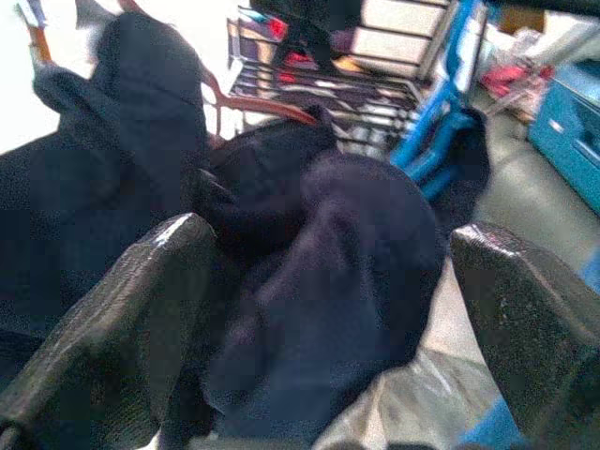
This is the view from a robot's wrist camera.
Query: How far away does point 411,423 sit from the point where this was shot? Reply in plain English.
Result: Maybe 836 millimeters.
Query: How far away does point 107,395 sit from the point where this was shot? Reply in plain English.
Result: Maybe 61 millimeters.
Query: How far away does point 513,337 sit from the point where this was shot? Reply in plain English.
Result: Maybe 76 millimeters.
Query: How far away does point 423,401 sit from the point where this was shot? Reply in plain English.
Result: Maybe 870 millimeters.
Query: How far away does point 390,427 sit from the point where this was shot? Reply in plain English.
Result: Maybe 827 millimeters.
